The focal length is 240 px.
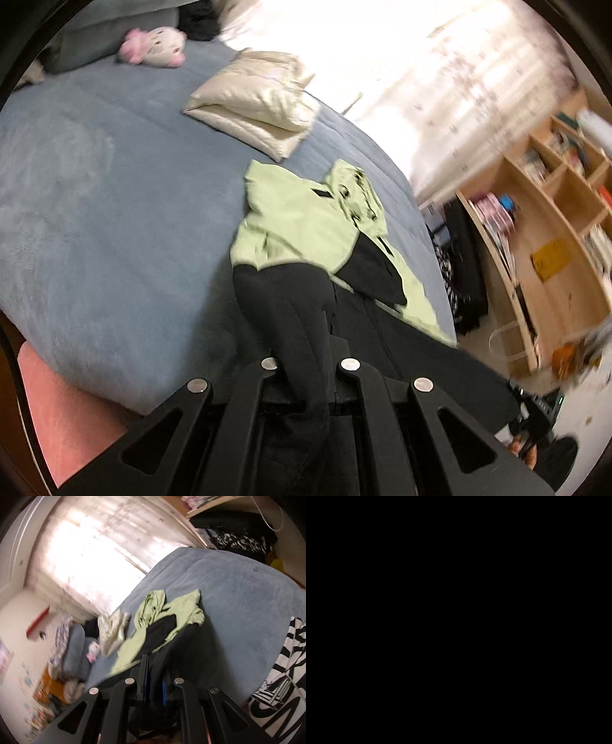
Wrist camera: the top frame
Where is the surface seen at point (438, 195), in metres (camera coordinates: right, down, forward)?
(0.968, -0.459, 1.467)

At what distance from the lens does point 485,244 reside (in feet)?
3.361

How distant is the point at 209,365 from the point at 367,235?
19.12 inches

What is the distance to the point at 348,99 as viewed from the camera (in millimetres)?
1193

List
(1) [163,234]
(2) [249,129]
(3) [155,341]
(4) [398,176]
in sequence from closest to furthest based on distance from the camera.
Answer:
(3) [155,341]
(1) [163,234]
(2) [249,129]
(4) [398,176]

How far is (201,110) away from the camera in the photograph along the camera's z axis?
0.416 meters

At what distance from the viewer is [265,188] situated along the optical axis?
42.4 cm

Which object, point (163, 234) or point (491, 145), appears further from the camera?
point (491, 145)

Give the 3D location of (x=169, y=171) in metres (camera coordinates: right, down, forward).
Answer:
(-0.216, -0.142, 0.315)

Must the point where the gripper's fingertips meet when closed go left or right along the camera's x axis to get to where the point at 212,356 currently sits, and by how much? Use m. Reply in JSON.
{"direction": "left", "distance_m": 0.098}

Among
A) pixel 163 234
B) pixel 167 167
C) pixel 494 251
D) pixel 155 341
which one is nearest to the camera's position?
pixel 155 341

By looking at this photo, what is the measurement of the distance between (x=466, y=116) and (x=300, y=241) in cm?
148.7

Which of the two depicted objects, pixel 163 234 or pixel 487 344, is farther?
pixel 487 344

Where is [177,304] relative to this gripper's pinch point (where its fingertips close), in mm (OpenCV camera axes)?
(-139, 15, 99)

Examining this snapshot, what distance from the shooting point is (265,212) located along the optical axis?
38.2cm

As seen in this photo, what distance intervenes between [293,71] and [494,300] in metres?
1.469

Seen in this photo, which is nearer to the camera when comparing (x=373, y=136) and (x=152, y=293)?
(x=152, y=293)

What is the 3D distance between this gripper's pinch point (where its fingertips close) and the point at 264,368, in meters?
0.050

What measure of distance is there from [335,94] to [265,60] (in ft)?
3.000

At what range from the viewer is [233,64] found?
0.443 meters

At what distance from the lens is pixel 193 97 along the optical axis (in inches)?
15.31

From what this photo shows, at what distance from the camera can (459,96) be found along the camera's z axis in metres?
0.950

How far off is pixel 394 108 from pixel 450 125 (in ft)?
1.240

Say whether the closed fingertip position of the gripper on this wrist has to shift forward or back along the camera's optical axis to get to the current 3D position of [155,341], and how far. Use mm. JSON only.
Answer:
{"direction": "forward", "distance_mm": 61}

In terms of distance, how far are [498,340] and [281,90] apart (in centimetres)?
150.4

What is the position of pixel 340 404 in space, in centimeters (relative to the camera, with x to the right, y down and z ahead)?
(1.3, 5.1, 7.1)

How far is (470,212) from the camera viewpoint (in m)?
1.167
